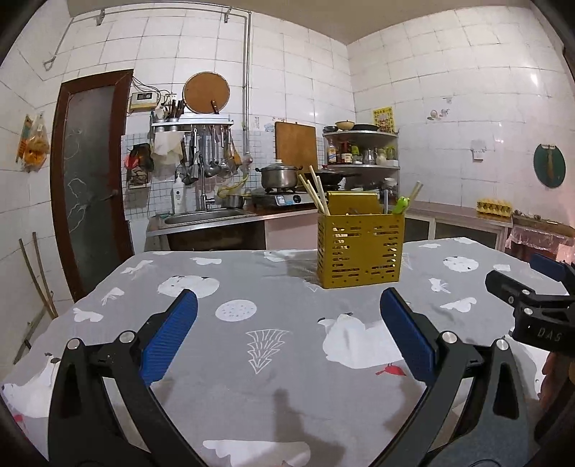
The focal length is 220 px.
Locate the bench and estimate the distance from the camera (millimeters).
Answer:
[252,395], 161 millimeters

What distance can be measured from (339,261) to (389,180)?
73.23 inches

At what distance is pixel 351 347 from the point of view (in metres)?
0.227

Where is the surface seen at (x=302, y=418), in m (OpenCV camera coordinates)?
(0.013, 0.159, 0.136)

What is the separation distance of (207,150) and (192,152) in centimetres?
11.4

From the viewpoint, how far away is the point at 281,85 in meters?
1.704

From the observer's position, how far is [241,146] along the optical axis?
63.44 inches

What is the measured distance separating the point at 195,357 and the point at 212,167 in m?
1.427

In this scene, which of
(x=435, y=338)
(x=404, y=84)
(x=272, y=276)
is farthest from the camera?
(x=404, y=84)

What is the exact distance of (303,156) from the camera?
192.5 centimetres

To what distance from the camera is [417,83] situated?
4.982 feet

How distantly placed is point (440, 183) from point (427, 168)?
0.188 meters

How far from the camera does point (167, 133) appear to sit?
1181mm

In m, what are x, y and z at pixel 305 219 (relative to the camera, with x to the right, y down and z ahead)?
(0.114, -0.060, 1.392)

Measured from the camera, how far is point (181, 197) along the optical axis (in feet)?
4.517

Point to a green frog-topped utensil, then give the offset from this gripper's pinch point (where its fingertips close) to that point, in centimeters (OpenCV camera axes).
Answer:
[402, 204], offset (20.0, -7.8, 21.9)

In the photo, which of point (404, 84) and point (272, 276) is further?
point (404, 84)

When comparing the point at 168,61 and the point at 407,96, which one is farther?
the point at 407,96

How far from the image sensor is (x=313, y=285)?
387 millimetres
